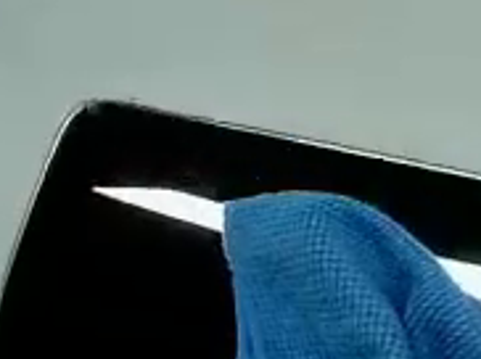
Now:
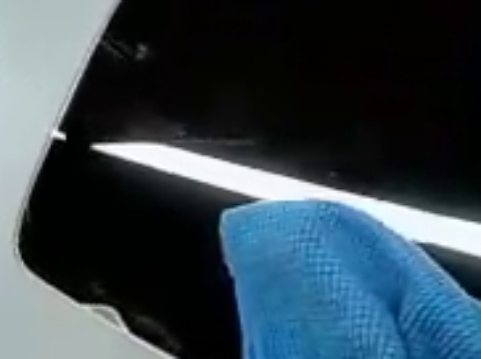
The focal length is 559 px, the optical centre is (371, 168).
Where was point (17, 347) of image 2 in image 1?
out of view
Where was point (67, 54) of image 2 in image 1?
out of view
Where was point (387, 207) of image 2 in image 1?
out of view
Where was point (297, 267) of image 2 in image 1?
moved
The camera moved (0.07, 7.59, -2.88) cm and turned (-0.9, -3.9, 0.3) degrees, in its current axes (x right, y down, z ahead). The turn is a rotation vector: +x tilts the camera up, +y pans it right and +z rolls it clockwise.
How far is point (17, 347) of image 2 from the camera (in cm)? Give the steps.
In image 1: out of view, so can't triangulate
Estimated depth ≈ 18.1 cm
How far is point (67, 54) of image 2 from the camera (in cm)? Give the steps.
In image 1: out of view, so can't triangulate
Estimated depth ≈ 22.7 cm
